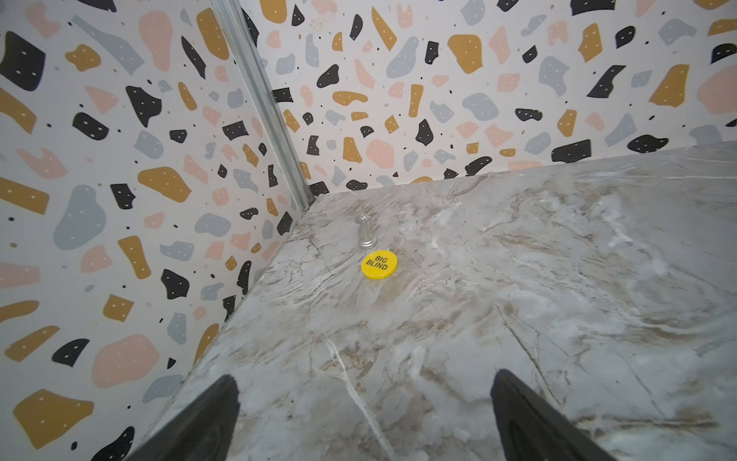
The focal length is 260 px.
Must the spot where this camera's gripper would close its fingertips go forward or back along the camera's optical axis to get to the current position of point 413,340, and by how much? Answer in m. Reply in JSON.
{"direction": "forward", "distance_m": 0.161}

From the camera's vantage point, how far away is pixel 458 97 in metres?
0.44

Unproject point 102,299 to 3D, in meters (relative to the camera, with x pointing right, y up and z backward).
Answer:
(-0.285, -0.057, -0.280)

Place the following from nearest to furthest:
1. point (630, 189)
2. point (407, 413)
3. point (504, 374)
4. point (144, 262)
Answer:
point (504, 374) → point (407, 413) → point (144, 262) → point (630, 189)

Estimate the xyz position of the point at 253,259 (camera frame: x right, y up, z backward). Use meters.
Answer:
(-0.208, -0.028, -0.485)

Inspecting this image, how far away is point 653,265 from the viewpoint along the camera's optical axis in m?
0.25

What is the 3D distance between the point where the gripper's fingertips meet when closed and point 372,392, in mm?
152

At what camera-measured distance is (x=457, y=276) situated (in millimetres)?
304

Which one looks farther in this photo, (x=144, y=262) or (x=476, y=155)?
(x=476, y=155)

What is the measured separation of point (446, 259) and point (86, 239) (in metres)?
0.40

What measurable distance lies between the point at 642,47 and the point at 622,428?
1.525ft

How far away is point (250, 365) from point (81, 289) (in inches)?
7.36

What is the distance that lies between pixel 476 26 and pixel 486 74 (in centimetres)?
6.5

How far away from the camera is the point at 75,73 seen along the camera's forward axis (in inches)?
10.71

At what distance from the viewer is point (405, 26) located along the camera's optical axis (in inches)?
15.81

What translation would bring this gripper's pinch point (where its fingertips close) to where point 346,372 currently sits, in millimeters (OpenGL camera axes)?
(-16, -65, -154)

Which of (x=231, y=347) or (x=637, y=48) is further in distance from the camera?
(x=637, y=48)

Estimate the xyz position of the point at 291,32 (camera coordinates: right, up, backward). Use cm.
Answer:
(-12.3, 33.9, -44.2)

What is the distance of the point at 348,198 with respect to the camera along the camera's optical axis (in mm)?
540

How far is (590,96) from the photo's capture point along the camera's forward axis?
398 mm

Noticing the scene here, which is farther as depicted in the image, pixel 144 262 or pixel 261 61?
pixel 261 61

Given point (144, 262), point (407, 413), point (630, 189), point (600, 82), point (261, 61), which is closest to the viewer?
point (407, 413)

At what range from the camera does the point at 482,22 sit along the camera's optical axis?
379 mm

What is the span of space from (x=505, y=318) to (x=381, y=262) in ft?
0.51

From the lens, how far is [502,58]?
39.7 cm

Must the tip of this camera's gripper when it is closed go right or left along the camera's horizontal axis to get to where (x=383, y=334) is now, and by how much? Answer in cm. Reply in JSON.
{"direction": "right", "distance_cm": 2.2}

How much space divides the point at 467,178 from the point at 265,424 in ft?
1.49
